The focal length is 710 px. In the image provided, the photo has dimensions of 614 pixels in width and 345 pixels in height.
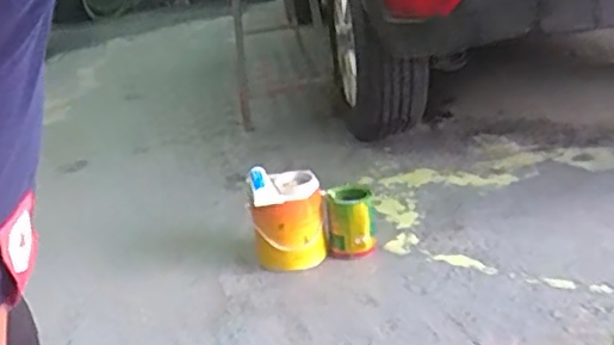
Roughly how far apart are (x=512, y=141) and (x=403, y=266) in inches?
26.22

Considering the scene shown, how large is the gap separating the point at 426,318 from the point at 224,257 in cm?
52.6

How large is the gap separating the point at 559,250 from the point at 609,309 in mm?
171

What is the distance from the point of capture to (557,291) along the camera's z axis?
1325mm

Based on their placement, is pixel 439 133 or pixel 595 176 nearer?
pixel 595 176

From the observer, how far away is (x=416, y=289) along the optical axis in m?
1.409

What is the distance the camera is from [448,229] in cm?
159.4

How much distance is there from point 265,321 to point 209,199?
2.047 ft

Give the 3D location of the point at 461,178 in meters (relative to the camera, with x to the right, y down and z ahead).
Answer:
(0.391, 0.013, 1.827)

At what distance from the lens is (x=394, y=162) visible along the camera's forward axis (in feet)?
6.683

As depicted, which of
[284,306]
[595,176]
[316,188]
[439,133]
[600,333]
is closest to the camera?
[600,333]

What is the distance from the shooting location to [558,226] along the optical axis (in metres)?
1.488

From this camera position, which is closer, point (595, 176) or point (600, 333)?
point (600, 333)

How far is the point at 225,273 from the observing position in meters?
1.549

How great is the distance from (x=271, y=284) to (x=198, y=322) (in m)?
0.166

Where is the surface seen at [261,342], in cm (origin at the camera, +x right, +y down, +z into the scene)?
(-8.2, 30.1, 129.4)

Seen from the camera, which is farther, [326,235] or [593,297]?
[326,235]

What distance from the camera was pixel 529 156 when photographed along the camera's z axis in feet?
6.276

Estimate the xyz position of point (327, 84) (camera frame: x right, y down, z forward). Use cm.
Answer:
(7.3, -32.2, 259.0)

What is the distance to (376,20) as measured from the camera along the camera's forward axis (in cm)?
181.4

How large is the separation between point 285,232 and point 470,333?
0.421m

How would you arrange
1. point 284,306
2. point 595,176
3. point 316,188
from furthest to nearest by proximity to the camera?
point 595,176, point 316,188, point 284,306

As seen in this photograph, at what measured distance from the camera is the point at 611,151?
1.876 m
